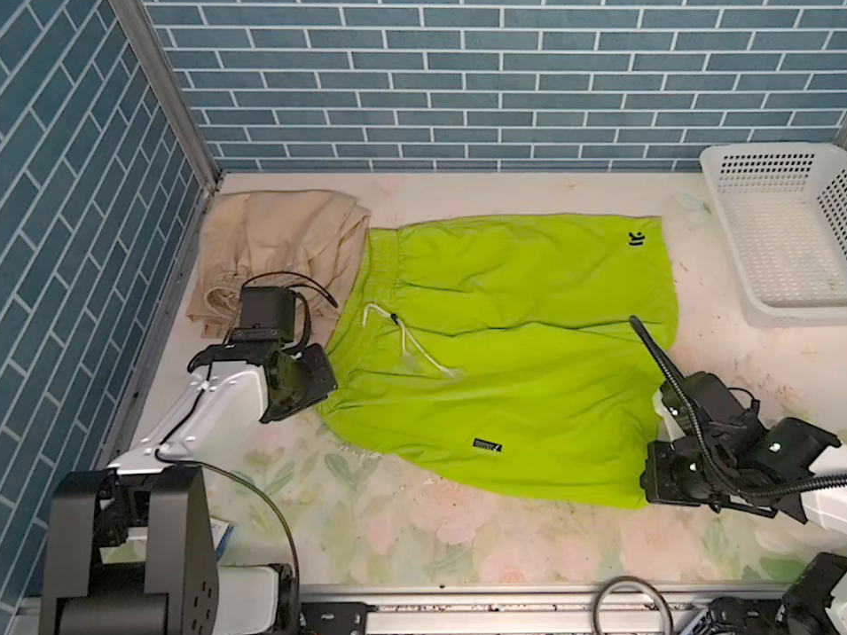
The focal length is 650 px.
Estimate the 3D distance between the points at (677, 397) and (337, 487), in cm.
47.9
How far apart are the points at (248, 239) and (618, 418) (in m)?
0.66
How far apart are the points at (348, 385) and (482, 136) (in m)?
0.53
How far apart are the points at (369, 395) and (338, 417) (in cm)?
5.0
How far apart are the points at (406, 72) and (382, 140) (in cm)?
16.3
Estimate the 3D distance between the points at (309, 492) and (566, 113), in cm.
74.6
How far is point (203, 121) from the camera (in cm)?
120.2
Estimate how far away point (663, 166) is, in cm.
128.8
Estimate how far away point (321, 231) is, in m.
1.10
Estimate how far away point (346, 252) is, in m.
1.11
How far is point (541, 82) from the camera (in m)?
1.13
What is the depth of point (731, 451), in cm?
64.6
